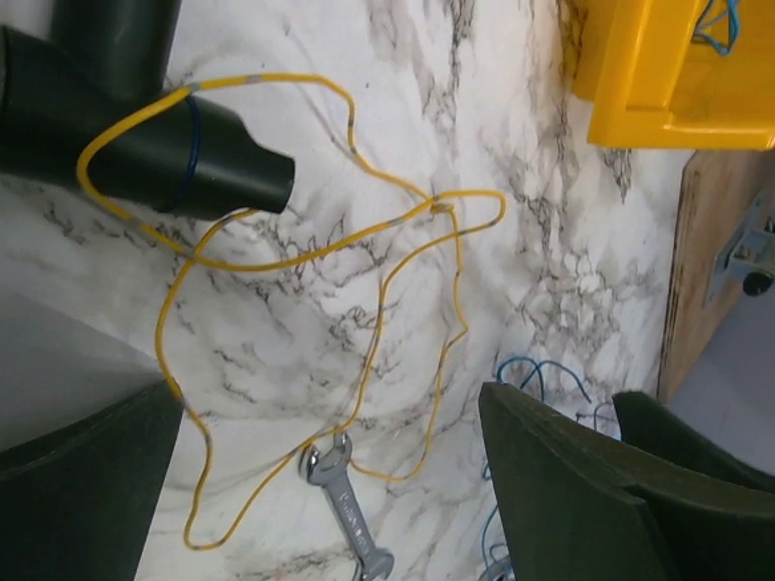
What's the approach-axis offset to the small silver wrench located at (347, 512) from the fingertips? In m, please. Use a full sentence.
To be level with the small silver wrench located at (347, 512), the gripper must still advance 0.009 meters.
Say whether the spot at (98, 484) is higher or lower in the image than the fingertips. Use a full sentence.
The spot at (98, 484) is lower in the image.
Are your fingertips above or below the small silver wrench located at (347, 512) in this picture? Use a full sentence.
In the picture, the fingertips are above the small silver wrench located at (347, 512).
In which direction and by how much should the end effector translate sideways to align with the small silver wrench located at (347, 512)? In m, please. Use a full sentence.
With respect to the gripper tips, the lateral displacement of the small silver wrench located at (347, 512) is 0.004 meters to the right.
